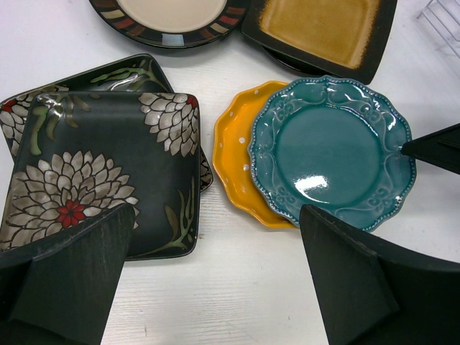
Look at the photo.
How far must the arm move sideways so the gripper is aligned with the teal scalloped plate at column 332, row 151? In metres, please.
0.140 metres to the right.

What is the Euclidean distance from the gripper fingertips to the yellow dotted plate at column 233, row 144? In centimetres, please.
Around 21.6 centimetres.

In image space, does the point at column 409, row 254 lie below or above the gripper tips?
Below.

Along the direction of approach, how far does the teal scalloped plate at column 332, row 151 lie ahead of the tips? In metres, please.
Around 0.174 metres.

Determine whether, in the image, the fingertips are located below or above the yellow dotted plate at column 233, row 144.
Below.

